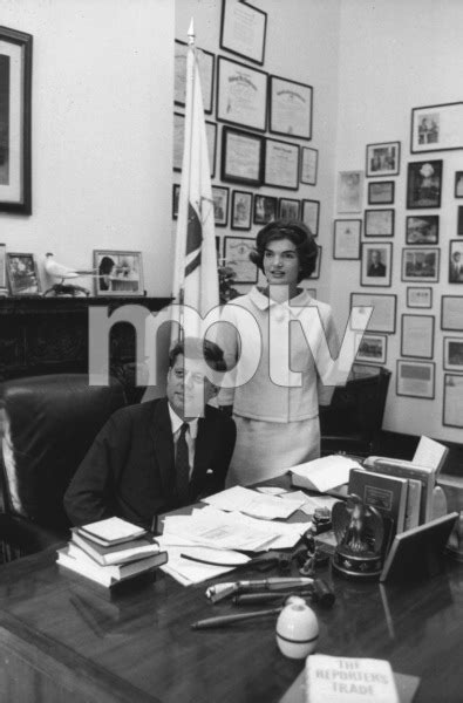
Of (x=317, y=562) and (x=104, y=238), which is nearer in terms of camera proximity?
(x=317, y=562)

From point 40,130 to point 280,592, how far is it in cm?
251

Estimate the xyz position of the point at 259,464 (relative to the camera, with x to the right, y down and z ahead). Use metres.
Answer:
(0.10, 0.40, 2.45)

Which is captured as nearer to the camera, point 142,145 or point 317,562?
point 317,562

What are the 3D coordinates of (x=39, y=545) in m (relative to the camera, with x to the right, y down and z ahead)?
(-0.51, 0.52, 1.87)

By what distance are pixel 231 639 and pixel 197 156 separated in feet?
9.72

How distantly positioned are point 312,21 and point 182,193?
8.24 ft

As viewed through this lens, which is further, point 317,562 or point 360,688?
point 317,562

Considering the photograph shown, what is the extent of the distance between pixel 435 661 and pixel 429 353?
14.2 feet

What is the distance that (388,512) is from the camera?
1583 mm

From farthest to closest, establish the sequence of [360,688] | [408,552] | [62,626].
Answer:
[408,552] > [62,626] > [360,688]

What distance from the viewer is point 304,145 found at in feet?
17.7

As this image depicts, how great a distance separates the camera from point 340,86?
18.5ft

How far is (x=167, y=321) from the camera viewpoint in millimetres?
3723

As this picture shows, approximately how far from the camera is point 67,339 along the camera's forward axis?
3215 mm

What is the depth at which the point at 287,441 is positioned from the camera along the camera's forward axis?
2473 millimetres

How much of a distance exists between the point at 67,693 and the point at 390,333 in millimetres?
4671

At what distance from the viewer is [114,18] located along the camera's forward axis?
3.38 metres

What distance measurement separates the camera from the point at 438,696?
3.45ft

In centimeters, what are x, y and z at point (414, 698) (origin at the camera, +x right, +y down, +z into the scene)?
(27, 51, 104)

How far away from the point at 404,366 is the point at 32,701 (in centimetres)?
457

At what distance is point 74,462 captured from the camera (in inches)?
83.7

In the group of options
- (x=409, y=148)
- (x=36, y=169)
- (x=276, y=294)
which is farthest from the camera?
(x=409, y=148)
